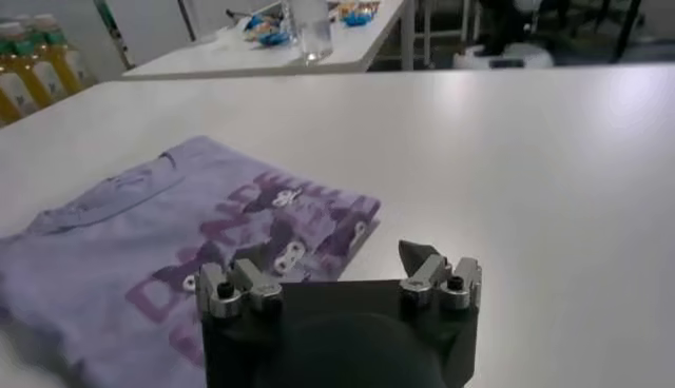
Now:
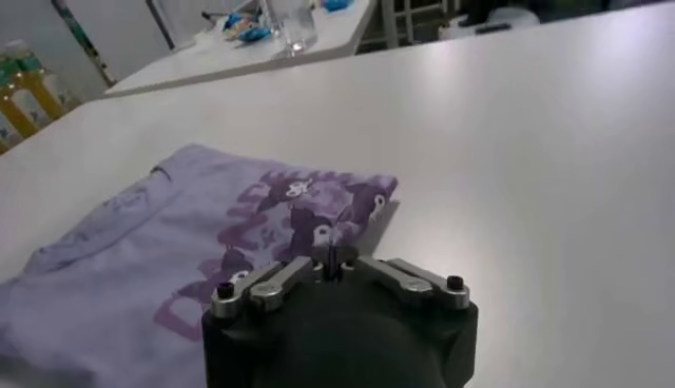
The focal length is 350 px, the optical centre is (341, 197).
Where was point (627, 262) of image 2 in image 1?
[575, 296]
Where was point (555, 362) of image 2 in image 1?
[496, 376]
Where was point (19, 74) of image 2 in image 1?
[43, 46]
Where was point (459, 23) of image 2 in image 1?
[475, 53]
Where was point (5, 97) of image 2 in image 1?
[27, 66]
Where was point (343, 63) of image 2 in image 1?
[355, 79]
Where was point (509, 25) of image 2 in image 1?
[524, 62]
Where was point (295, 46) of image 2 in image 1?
[310, 56]
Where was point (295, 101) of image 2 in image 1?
[303, 109]
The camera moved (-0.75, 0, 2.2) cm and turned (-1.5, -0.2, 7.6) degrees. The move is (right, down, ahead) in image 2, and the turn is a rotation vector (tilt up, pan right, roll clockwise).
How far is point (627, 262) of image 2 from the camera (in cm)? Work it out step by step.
Match in image 1: (575, 296)
Lens distortion: small
Corrected for the turn = (575, 296) rotated by (1.5, 0.2, -7.6) degrees = (586, 255)
Disparity in x = 586 - 627 = -41 px
Pixels from centre = 586 - 341 = 245 px
Depth = (focal length * move right - pixels from centre * move ahead) / disparity = (350 * (-0.75) - 245 * 2.2) / (-41) = (-262.5 - 539) / (-41) = -801.5 / (-41) = 19.5 cm
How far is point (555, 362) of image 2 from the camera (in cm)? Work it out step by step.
Match in image 1: (496, 376)
Lens distortion: small
Corrected for the turn = (496, 376) rotated by (1.5, 0.2, -7.6) degrees = (517, 343)
Disparity in x = 517 - 555 = -38 px
Pixels from centre = 517 - 341 = 176 px
Depth = (focal length * move right - pixels from centre * move ahead) / disparity = (350 * (-0.75) - 176 * 2.2) / (-38) = (-262.5 - 387.2) / (-38) = -649.7 / (-38) = 17.1 cm
